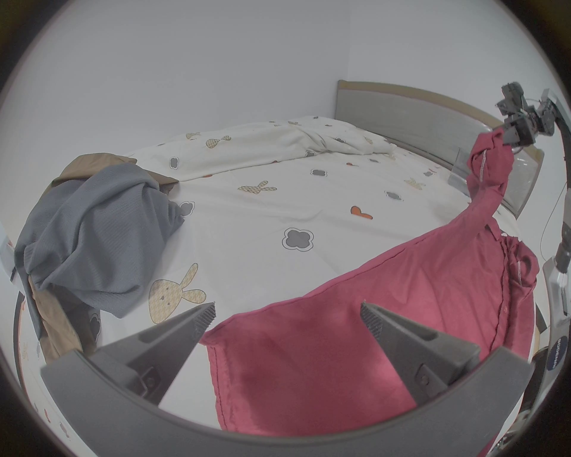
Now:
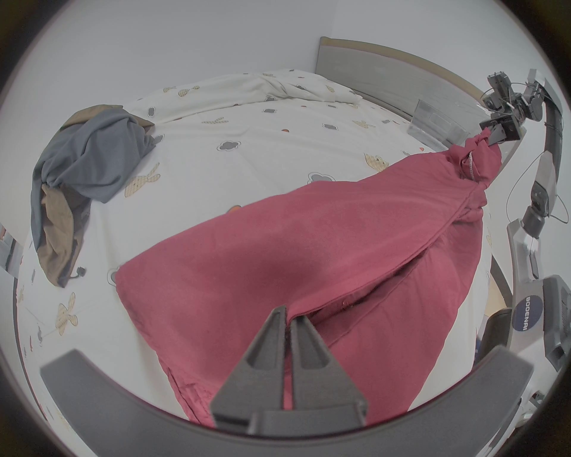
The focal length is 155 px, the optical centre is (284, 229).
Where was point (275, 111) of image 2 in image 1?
[326, 174]
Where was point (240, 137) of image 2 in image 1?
[308, 224]
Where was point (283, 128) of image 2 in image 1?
[352, 206]
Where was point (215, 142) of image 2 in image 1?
[274, 228]
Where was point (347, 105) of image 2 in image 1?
[384, 156]
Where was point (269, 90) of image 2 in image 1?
[309, 145]
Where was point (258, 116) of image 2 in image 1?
[310, 181]
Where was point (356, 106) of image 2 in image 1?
[392, 157]
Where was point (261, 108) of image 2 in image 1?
[307, 168]
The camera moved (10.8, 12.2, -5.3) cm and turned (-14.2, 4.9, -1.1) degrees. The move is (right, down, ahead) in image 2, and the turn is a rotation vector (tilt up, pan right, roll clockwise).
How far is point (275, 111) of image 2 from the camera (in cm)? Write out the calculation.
Same point in image 1: (326, 174)
Lens distortion: too large to triangulate
Depth ≈ 40.1 cm
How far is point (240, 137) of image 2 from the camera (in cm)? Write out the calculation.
Same point in image 1: (308, 224)
Lens distortion: too large to triangulate
Depth ≈ 28.6 cm
